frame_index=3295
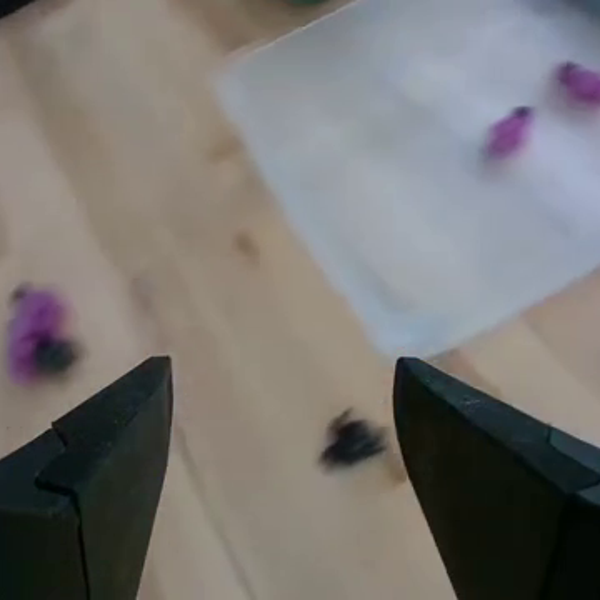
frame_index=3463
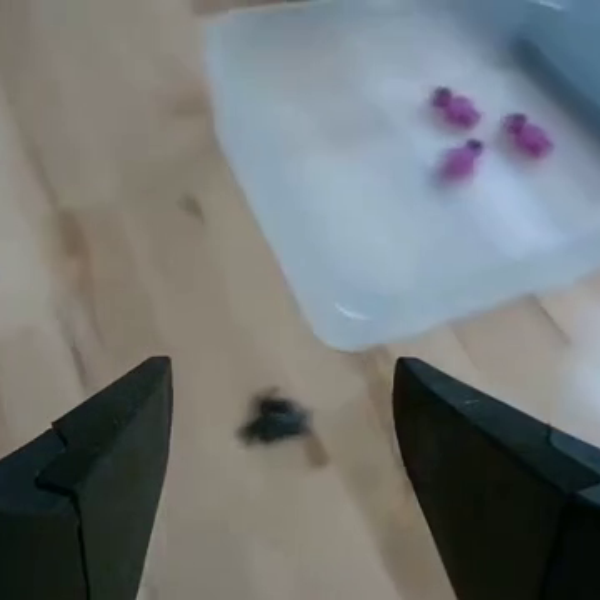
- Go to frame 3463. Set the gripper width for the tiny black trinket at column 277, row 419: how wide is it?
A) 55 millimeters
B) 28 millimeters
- B
